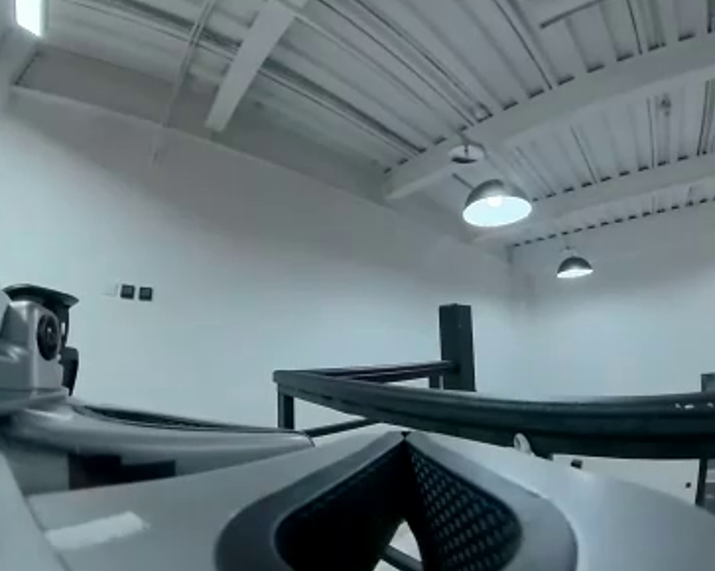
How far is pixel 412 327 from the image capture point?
10.643 feet

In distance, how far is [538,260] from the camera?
4.86 m

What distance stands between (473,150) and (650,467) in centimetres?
532.7

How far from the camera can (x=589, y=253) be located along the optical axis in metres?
4.15

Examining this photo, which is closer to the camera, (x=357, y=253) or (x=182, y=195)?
(x=182, y=195)

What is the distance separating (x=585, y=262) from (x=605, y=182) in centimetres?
110.2

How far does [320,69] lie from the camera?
6.485ft

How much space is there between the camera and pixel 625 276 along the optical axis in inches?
143.42

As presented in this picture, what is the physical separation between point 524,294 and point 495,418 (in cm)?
546.8

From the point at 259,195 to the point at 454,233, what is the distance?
267.6 centimetres

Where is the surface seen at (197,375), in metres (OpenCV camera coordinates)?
(-1.138, 0.621, 1.990)

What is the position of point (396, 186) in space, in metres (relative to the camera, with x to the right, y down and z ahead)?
(0.404, -1.073, 3.081)

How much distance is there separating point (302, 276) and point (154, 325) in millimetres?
1194

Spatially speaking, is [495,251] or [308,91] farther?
[495,251]

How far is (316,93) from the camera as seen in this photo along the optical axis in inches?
84.67

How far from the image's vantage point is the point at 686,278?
2856 mm

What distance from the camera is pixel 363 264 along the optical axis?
2959 mm

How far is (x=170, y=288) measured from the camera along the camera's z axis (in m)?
1.97

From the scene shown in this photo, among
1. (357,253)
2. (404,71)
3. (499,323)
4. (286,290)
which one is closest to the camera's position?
(404,71)

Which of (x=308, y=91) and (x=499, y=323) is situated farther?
(x=499, y=323)

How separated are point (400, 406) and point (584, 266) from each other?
3.97m

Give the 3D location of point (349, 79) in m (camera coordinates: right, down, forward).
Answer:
(-0.108, -1.591, 2.059)

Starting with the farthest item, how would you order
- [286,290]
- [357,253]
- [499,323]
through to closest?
[499,323] > [357,253] > [286,290]
